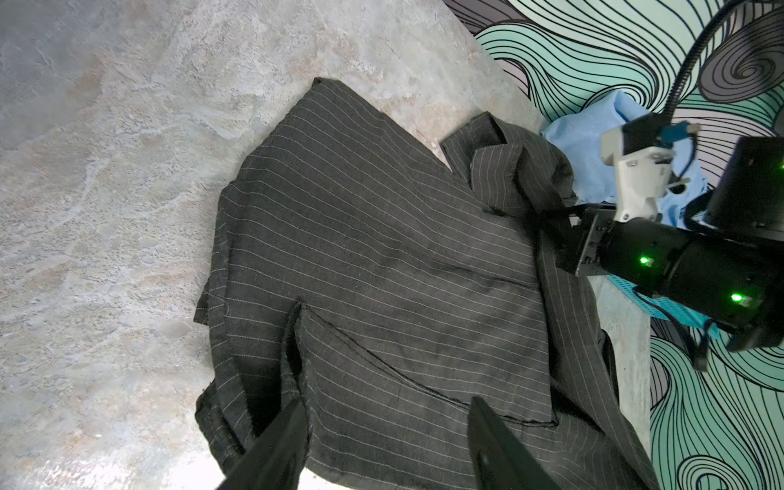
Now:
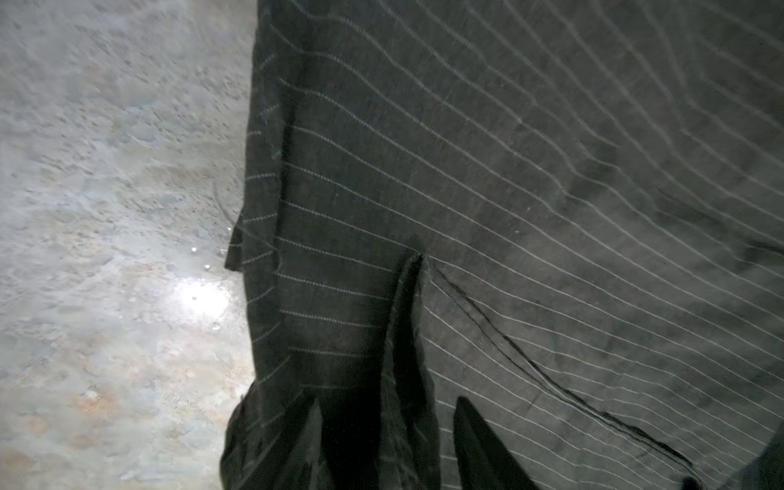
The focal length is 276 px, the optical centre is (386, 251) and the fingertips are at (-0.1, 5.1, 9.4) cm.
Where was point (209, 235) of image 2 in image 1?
[178, 309]
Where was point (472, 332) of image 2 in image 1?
[343, 348]
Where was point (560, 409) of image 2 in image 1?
[419, 397]
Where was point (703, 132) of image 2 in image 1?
[442, 231]
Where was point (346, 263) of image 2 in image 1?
[262, 308]
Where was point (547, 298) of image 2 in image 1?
[388, 323]
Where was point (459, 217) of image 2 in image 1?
[325, 283]
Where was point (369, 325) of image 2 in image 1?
[276, 342]
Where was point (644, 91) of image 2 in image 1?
[403, 217]
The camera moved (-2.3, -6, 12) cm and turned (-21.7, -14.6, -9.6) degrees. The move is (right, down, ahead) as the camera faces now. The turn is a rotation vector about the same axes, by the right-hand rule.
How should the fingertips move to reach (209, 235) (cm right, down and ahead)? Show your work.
Same point in image 1: (178, 309)
Lens distortion: small
Corrected for the turn = (178, 309) rotated by (21.7, 14.6, 9.6) degrees = (273, 177)
Disparity in x = 273 − 209 = 64 px
Pixels from centre = 273 − 386 = -113 px
Depth = (focal length × move right − pixels from centre × move ahead) ÷ disparity = (276 × (-2.3) − (-113) × 12) ÷ 64 = (-634.8 − (-1356)) ÷ 64 = 721.2 ÷ 64 = 11.3 cm
Right of the camera = (x − centre x) × depth ÷ focal length = (209 − 386) × 11.3 ÷ 276 = -7.2 cm
Down from the camera = (y − centre y) × depth ÷ focal length = (235 − 251) × 11.3 ÷ 276 = -0.7 cm
Offset = (right, down, depth) − fingertips = (-7.2, -0.7, 11.3) − (-0.1, 5.1, 9.4) = (-7.1, -5.8, 1.9) cm
Would the fingertips close on that exact spot? no
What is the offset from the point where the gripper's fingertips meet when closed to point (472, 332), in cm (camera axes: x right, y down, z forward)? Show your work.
Same point in image 1: (343, 348)
Lens distortion: small
Corrected for the turn = (343, 348) rotated by (21.7, 14.6, 9.6) degrees = (409, 237)
Disparity in y = 237 − 332 = -95 px
Pixels from centre = 237 − 251 = -14 px
Depth = (focal length × move down − pixels from centre × move ahead) ÷ disparity = (276 × (-6) − (-14) × 12) ÷ (-95) = (-1656 − (-168)) ÷ (-95) = -1488 ÷ (-95) = 15.7 cm
Right of the camera ≈ 4.9 cm
Down from the camera ≈ 4.3 cm
Offset = (right, down, depth) − fingertips = (4.9, 4.3, 15.7) − (-0.1, 5.1, 9.4) = (5.0, -0.8, 6.3) cm
Would the fingertips close on that exact spot? no
